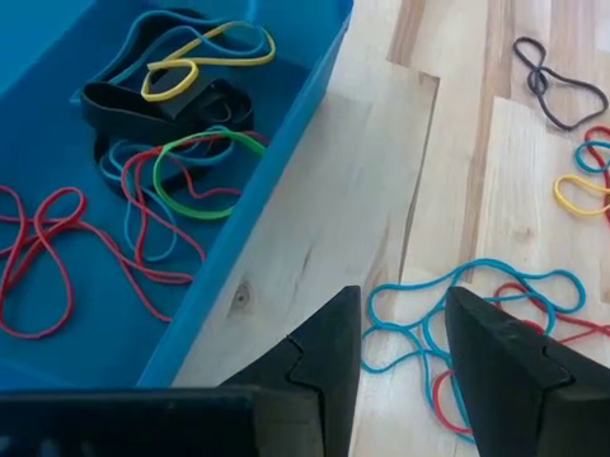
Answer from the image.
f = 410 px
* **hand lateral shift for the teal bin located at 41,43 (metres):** 0.215 left
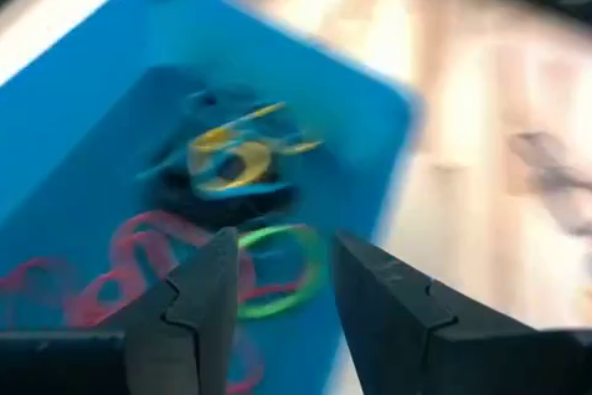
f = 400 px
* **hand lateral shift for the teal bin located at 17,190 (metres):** 0.138 left
